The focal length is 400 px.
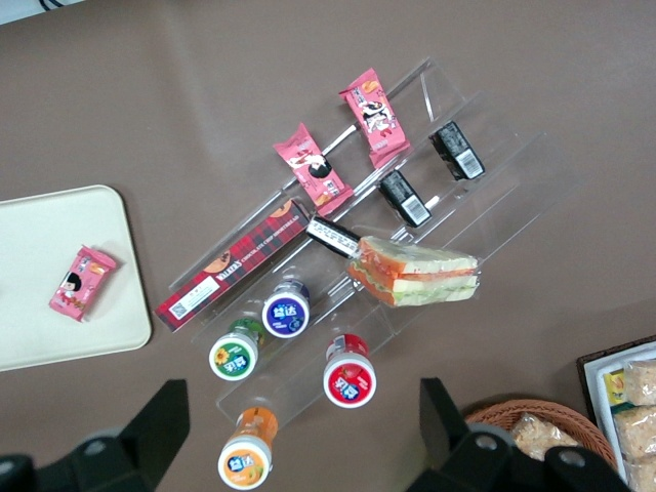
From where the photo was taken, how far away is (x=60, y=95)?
1.949 feet

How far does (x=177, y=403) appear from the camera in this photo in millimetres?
130

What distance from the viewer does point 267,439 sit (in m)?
0.442

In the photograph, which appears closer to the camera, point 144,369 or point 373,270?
point 373,270

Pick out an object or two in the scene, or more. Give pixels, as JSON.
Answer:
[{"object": "display rack", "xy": [410, 236]}]

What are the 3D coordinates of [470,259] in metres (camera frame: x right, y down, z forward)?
(0.157, 0.015, 0.446)

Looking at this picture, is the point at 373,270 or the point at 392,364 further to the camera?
the point at 392,364

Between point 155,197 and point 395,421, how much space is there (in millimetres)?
531

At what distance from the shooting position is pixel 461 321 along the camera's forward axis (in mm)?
635

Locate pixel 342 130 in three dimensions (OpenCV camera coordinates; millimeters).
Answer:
(16, -176, 600)

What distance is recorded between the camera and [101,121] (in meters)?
0.599

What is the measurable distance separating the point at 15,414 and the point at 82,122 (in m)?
0.496

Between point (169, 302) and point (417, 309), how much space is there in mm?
369

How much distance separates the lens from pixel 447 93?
592 mm

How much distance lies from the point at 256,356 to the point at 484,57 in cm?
53.5

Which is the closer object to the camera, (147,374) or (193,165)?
(193,165)

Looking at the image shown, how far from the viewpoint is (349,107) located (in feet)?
1.954

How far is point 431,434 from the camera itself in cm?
12.2
